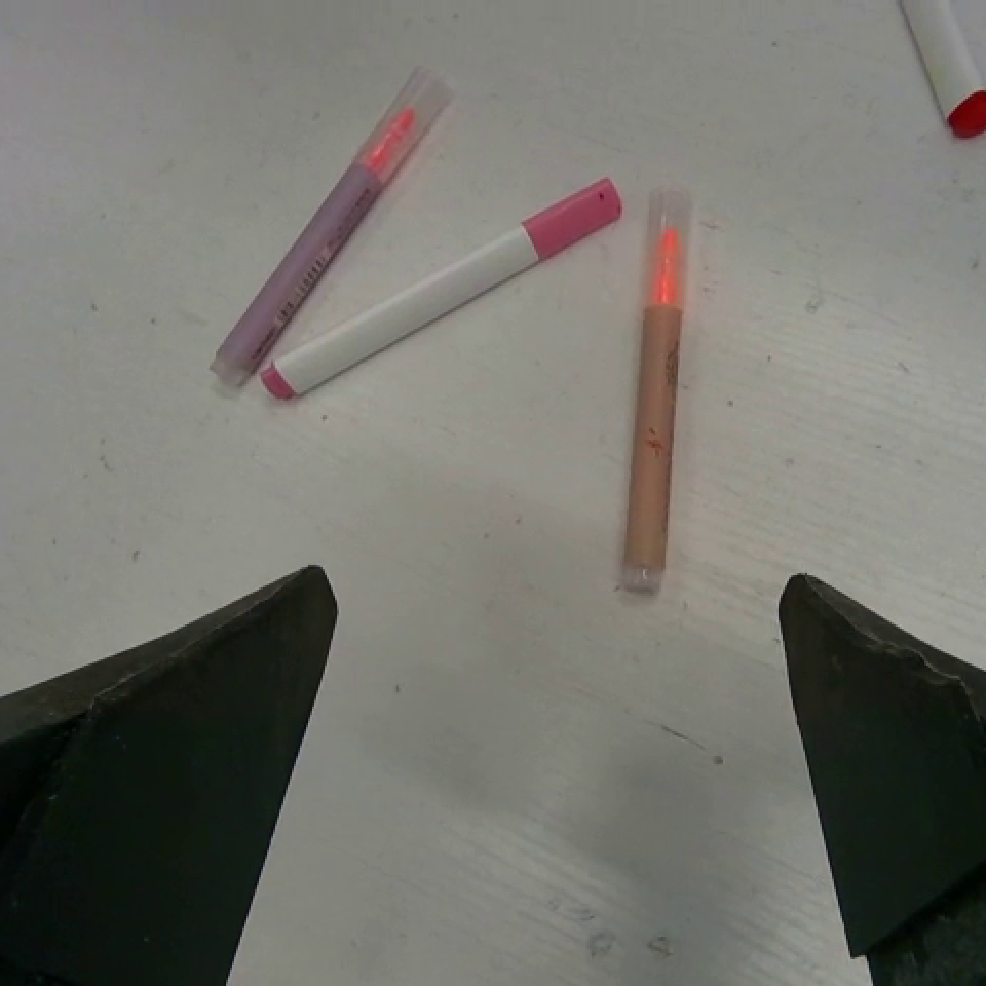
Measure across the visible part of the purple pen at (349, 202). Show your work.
Real span ≈ 12.2 cm
Opposite edges: (223, 381), (439, 76)
Apparent span = sqrt((439 - 223)^2 + (381 - 76)^2) = 374 px
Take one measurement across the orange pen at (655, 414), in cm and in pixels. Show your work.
Real span ≈ 12.1 cm
Opposite edges: (642, 590), (672, 190)
Apparent span = sqrt((672 - 642)^2 + (590 - 190)^2) = 401 px
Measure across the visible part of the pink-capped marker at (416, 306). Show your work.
Real span ≈ 12.2 cm
Opposite edges: (267, 390), (617, 194)
Apparent span = sqrt((617 - 267)^2 + (390 - 194)^2) = 401 px
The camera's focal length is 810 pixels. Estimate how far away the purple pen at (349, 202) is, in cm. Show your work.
Depth = focal length * real span / apparent span = 810 * 12.2 / 374 = 26.4 cm
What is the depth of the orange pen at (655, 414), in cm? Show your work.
Depth = focal length * real span / apparent span = 810 * 12.1 / 401 = 24.4 cm
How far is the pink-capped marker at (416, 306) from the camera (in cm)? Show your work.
Depth = focal length * real span / apparent span = 810 * 12.2 / 401 = 24.6 cm
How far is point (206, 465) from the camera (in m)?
0.25
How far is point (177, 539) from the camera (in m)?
0.25
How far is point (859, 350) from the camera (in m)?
0.23
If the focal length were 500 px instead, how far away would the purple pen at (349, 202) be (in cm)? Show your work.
Depth = focal length * real span / apparent span = 500 * 12.2 / 374 = 16.3 cm
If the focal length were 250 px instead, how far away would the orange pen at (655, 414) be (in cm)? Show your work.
Depth = focal length * real span / apparent span = 250 * 12.1 / 401 = 7.5 cm
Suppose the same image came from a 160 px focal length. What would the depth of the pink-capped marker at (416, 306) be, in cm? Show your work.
Depth = focal length * real span / apparent span = 160 * 12.2 / 401 = 4.9 cm
